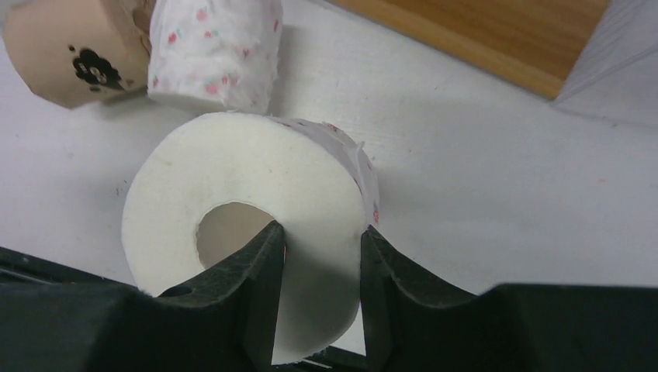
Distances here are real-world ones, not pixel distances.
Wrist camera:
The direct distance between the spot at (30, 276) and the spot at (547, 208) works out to 62.1 cm.
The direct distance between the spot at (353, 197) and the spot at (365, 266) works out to 2.6 cm.
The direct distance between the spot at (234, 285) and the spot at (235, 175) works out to 6.4 cm.
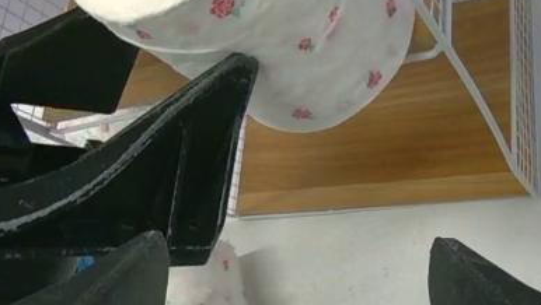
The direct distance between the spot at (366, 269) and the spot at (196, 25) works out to 36.9 cm.
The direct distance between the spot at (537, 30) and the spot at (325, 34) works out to 35.5 cm.
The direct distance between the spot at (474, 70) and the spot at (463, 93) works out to 2.3 cm.
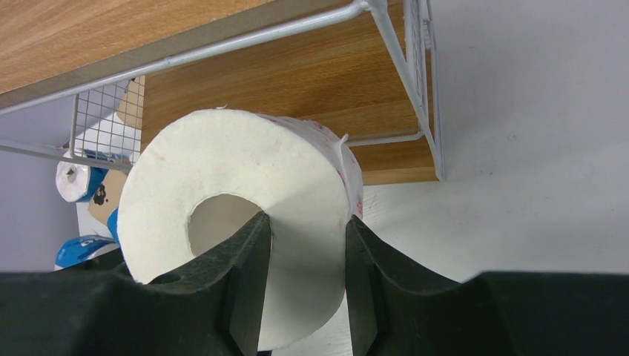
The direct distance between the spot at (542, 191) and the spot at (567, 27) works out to 21.2 cm.
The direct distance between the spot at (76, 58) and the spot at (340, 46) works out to 18.4 cm.
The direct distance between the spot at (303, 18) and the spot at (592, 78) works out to 45.9 cm.
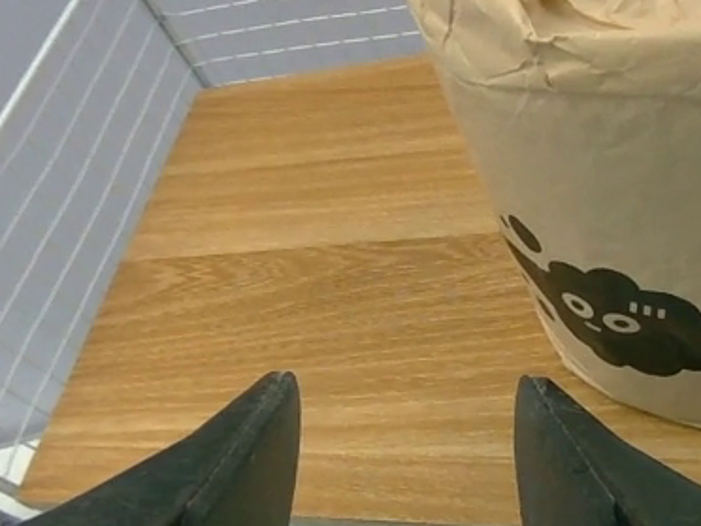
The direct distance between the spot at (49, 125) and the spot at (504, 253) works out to 16.8 cm.
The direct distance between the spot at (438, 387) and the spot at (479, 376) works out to 1.2 cm.
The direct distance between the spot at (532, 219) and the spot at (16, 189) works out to 19.4 cm.
